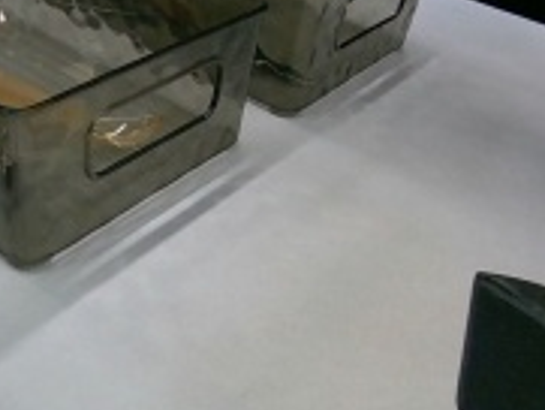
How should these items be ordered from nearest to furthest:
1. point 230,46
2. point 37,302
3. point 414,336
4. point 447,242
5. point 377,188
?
point 37,302, point 414,336, point 230,46, point 447,242, point 377,188

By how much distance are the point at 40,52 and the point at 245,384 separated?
26.3 cm

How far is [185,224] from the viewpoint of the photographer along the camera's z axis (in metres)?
0.301

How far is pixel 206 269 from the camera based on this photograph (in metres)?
0.280

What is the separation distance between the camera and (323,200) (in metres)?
0.334

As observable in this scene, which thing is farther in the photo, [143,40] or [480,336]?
[143,40]

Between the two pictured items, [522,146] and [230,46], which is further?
[522,146]

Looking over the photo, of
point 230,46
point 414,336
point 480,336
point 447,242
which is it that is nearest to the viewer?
point 480,336

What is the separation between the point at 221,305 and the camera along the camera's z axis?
265mm

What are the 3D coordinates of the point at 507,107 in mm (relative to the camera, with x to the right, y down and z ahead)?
(145, -60, 444)

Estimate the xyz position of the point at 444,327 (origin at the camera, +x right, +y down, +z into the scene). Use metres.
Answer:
(0.070, 0.051, 0.281)

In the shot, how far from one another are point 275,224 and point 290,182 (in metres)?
0.036

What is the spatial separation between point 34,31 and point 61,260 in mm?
213

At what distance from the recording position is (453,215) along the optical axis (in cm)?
34.4

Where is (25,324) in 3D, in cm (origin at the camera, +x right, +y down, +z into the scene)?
(-9.5, 4.5, 23.8)

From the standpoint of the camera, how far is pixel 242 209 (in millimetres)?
317

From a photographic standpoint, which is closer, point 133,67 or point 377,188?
point 133,67

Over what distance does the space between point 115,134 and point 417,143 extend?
0.174 meters

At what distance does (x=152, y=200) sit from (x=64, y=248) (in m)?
0.053

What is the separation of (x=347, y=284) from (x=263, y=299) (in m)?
0.040

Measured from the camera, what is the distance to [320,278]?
0.949ft

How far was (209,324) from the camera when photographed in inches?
10.09

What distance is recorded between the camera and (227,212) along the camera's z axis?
12.34 inches
